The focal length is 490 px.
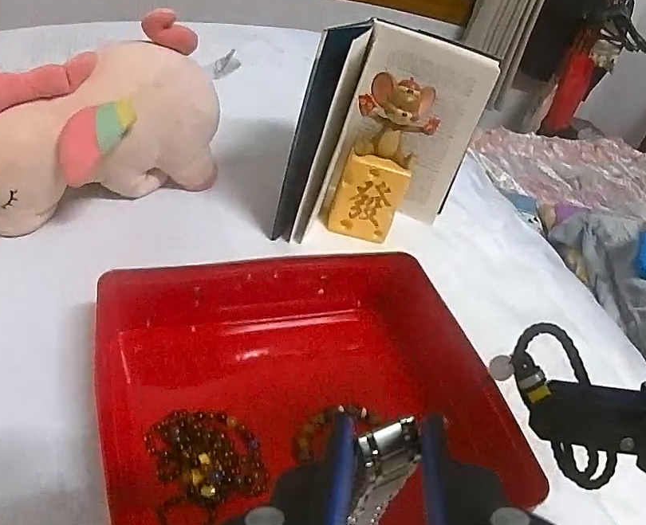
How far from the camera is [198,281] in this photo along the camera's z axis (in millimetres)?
353

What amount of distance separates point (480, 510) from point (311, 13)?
2.040 m

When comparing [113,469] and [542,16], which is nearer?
[113,469]

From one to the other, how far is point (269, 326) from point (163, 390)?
0.105 metres

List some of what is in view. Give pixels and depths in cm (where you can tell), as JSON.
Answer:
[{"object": "dark beaded necklace", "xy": [198, 457]}, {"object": "red tray", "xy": [305, 298], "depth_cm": 40.2}, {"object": "pink unicorn plush", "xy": [82, 139], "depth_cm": 37.7}, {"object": "silver link watch band", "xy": [381, 481]}, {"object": "mouse figurine", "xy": [385, 146], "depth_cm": 48.3}]

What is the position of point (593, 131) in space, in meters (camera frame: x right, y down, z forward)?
(1.514, -0.790, 2.435)

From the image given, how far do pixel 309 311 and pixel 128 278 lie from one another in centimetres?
15.5

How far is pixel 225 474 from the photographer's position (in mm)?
285

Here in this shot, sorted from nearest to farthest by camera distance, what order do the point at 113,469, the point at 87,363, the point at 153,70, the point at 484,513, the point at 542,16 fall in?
the point at 484,513 < the point at 113,469 < the point at 87,363 < the point at 153,70 < the point at 542,16

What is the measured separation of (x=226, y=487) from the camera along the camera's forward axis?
282 mm

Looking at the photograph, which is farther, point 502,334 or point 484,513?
point 502,334

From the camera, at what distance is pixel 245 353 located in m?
0.376

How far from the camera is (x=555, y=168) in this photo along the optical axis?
68.10 inches

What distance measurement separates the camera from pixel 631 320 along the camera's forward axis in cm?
72.4

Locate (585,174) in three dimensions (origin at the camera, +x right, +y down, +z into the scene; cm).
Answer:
(105.7, -38.7, 178.2)

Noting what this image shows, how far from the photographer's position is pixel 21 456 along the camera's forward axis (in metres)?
0.267

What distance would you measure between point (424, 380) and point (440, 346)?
35 mm

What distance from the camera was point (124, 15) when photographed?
1547 mm
